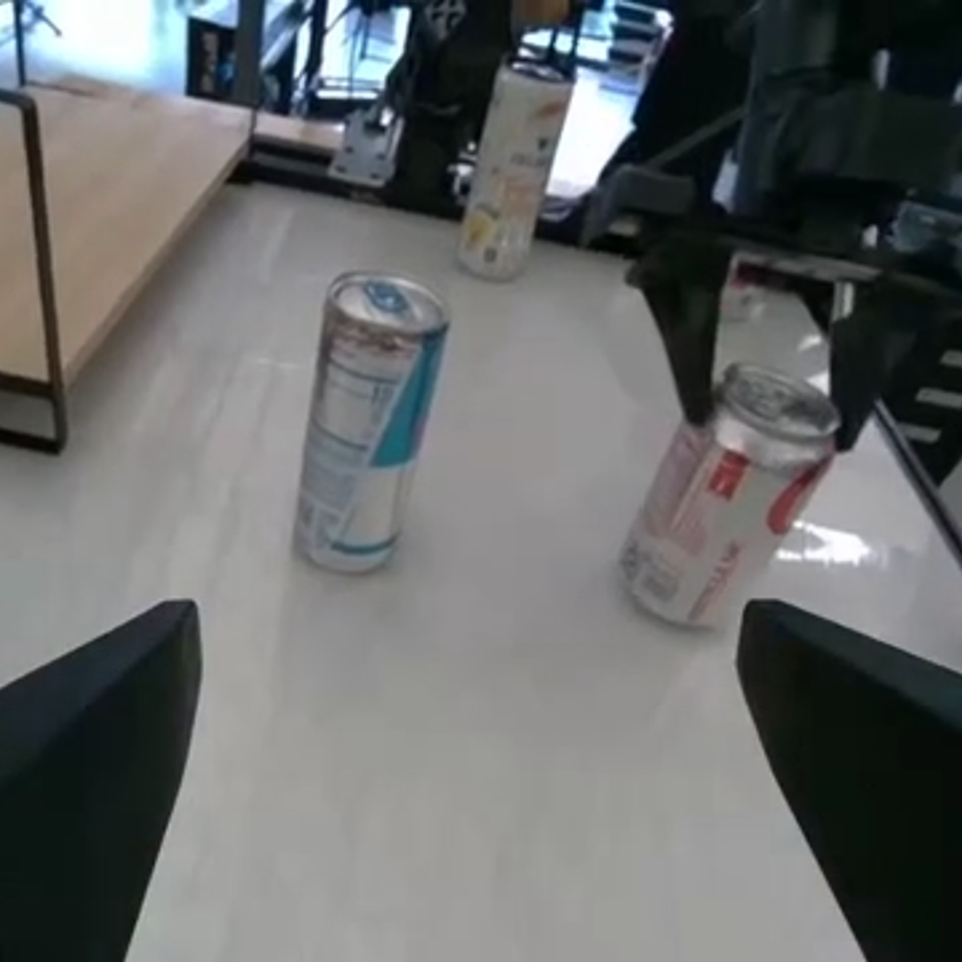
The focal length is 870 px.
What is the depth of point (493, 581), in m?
0.455
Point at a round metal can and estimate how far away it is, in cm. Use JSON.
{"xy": [744, 466], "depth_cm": 38.8}
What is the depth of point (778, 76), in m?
0.386
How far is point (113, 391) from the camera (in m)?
0.512
